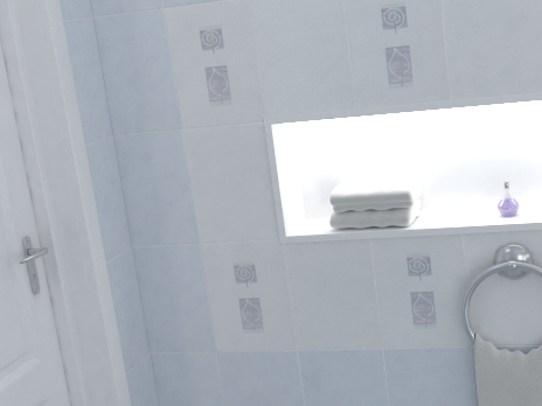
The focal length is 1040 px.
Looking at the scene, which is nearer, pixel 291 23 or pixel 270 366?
pixel 291 23

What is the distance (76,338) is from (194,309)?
0.37m

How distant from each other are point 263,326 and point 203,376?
261mm

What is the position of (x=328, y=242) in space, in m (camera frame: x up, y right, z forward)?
(-0.11, 0.16, 2.87)

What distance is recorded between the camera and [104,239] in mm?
2908

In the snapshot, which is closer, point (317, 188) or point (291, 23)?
point (291, 23)

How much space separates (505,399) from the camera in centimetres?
275

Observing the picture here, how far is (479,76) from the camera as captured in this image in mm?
2647

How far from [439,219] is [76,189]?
99 centimetres

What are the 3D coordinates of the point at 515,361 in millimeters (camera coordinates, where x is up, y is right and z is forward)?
(-421, 652, 2722)

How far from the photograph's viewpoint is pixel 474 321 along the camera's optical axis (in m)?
2.79

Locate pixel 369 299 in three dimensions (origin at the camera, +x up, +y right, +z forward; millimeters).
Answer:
(-269, 275, 2872)

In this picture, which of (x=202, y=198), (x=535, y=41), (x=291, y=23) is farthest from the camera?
(x=202, y=198)

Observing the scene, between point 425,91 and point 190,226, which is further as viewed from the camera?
point 190,226

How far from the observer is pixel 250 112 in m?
2.86

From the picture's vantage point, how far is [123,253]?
3009 mm

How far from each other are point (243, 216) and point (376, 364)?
565 mm

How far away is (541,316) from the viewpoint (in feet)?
8.98

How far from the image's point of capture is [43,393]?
2762 millimetres

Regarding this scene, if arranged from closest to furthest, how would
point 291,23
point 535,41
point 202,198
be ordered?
point 535,41, point 291,23, point 202,198

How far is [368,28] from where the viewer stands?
2.71 meters

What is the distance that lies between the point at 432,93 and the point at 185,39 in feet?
2.29

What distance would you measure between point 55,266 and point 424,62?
3.67 feet
